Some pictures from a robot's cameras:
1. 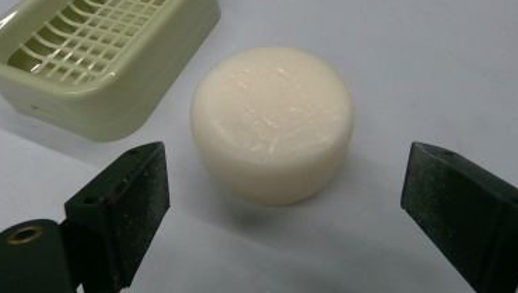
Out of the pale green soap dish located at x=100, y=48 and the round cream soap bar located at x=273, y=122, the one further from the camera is the pale green soap dish.
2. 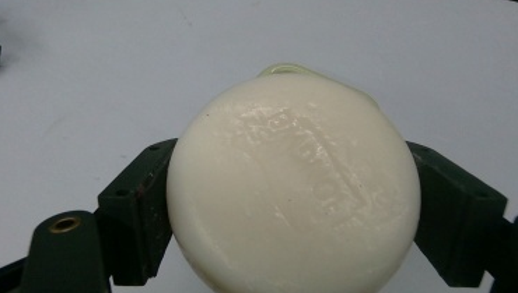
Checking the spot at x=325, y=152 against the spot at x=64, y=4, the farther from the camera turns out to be the spot at x=64, y=4.
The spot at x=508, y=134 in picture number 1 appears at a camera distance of 5.8 inches.
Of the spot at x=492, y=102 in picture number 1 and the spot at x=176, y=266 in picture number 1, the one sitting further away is the spot at x=492, y=102 in picture number 1.
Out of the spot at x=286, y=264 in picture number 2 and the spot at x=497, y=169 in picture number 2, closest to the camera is the spot at x=286, y=264 in picture number 2.
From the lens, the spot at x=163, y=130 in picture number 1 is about 6.1 inches away.
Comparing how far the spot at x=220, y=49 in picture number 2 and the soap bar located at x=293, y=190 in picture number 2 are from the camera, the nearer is the soap bar located at x=293, y=190 in picture number 2.
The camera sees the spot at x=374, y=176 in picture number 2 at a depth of 2.9 inches.
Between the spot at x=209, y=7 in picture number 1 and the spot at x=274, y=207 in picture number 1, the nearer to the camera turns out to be the spot at x=274, y=207 in picture number 1.
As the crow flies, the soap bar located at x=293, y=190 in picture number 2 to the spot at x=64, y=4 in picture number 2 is 15.1 inches.
